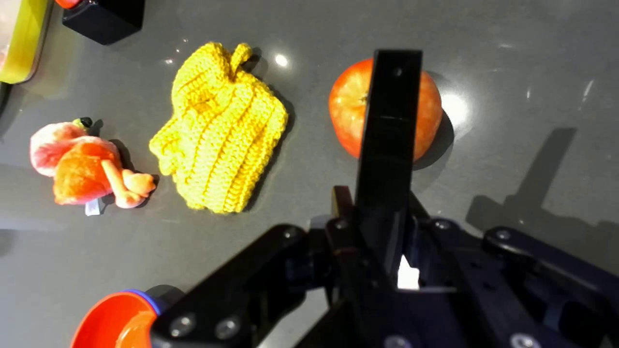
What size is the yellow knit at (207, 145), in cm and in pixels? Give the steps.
True size ≈ 16.3 cm
Edges: (182, 196), (245, 72)
Apparent size = √((245 - 182)² + (196 - 72)²) = 139 px
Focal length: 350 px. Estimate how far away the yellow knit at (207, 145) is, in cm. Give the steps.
Depth = focal length × true size / apparent size = 350 × 16.3 / 139 = 41.0 cm
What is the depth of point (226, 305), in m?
0.09
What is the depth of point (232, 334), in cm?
8.1
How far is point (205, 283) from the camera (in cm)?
9.5
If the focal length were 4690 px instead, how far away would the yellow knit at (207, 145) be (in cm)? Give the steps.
Depth = focal length × true size / apparent size = 4690 × 16.3 / 139 = 550.0 cm
